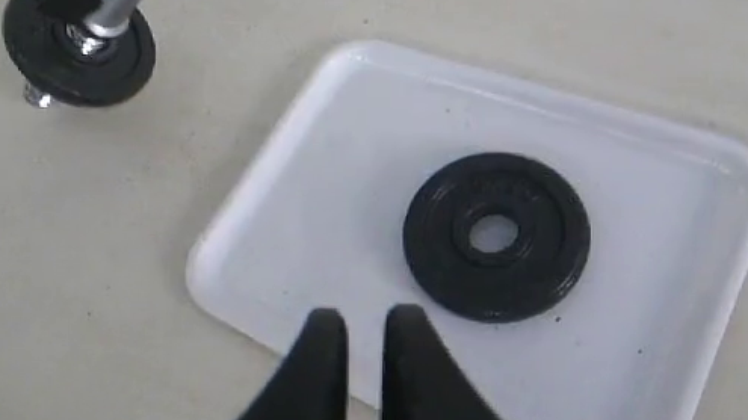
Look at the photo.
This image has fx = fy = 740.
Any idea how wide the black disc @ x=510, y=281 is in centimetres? 9.2
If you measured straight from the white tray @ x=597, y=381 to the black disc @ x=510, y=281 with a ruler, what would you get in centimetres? 5.8
